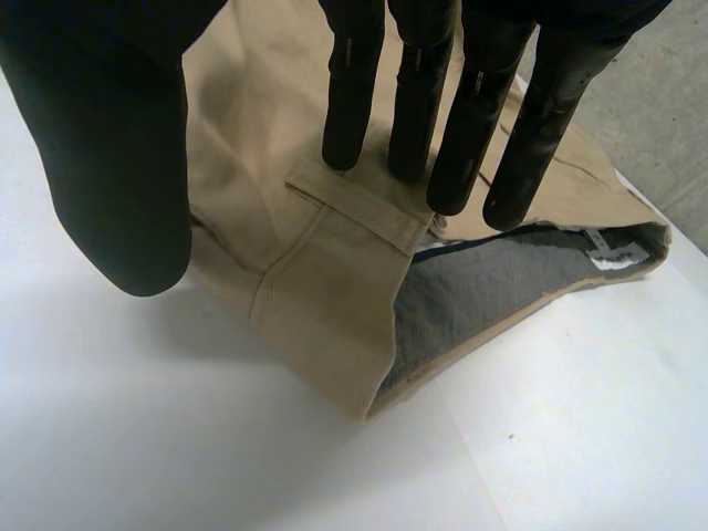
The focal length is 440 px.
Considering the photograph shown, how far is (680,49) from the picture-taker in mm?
563

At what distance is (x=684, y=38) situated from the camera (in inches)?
22.06

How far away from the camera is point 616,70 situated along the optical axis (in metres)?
0.626

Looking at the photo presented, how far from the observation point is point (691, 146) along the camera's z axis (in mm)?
549

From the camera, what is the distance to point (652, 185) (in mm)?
583

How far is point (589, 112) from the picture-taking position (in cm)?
65.7

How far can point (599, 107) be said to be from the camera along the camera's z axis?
25.39 inches

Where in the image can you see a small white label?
[614,258]

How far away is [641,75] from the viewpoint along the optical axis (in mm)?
600
